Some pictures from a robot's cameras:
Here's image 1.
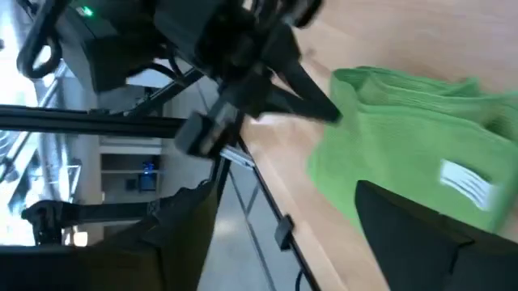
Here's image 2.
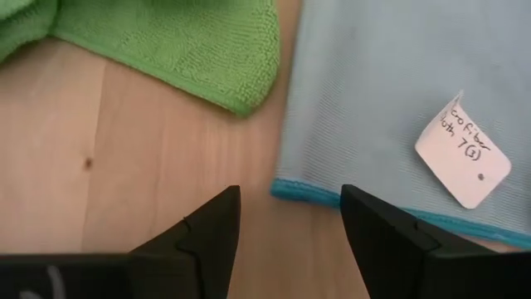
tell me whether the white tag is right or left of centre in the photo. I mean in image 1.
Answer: right
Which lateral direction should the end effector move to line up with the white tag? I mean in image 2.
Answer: right
